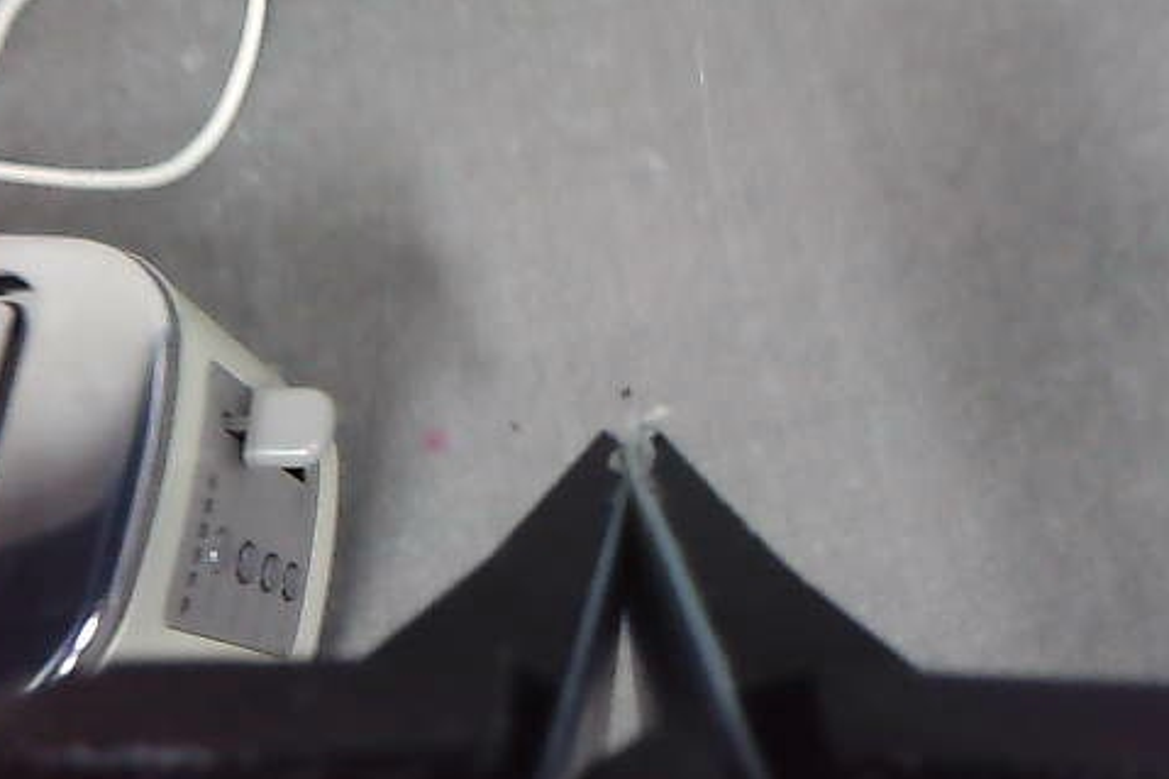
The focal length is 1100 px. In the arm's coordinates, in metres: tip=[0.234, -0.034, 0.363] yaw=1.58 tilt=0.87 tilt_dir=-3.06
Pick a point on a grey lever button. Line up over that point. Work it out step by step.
Grey lever button: pixel (281, 428)
Spot straight below the gripper: (716, 726)
Gap right in the picture ≈ -0.139 m
Gap up in the picture ≈ 0.078 m
Picture right, in the arm's axes = (cos(yaw), sin(yaw)) = (cos(1.58), sin(1.58)) = (-0.009, 1.000)
Picture up, in the arm's axes = (-sin(yaw), cos(yaw)) = (-1.000, -0.009)
Move = gap right × picture right + gap up × picture up = -0.139 × (-0.009, 1.000) + 0.078 × (-1.000, -0.009) = (-0.077, -0.140) m
Goal = tip + move = (0.234, -0.034) + (-0.077, -0.140) = (0.157, -0.174) m
Distance to move = √((-0.077)² + (-0.140)²) = 0.160 m
Already lined up (within 0.02 m)? 0.160 ≥ 0.02, so no
